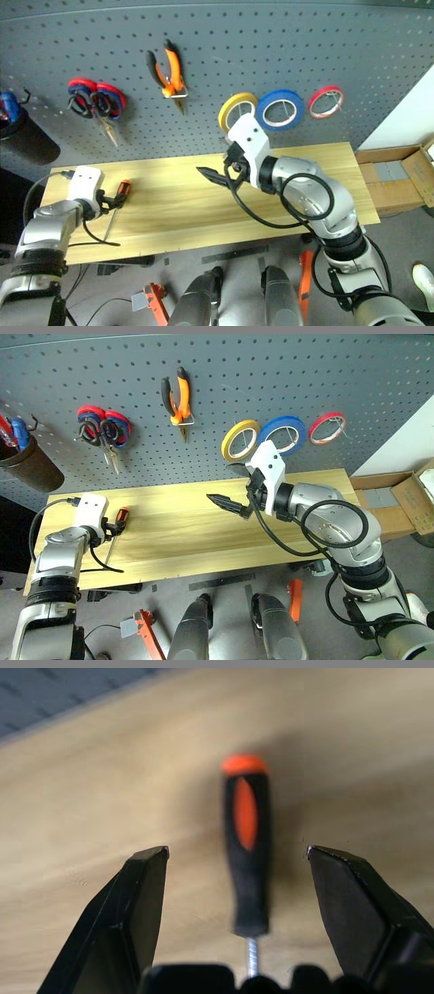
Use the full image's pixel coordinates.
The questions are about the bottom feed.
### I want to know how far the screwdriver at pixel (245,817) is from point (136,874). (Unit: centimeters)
6.6 centimeters

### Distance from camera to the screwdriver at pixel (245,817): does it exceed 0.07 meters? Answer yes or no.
Yes

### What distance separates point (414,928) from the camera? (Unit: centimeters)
6.1 centimeters

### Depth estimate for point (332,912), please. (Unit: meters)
0.085 meters

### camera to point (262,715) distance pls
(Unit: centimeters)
14.6 centimeters

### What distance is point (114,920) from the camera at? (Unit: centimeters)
6.4 centimeters

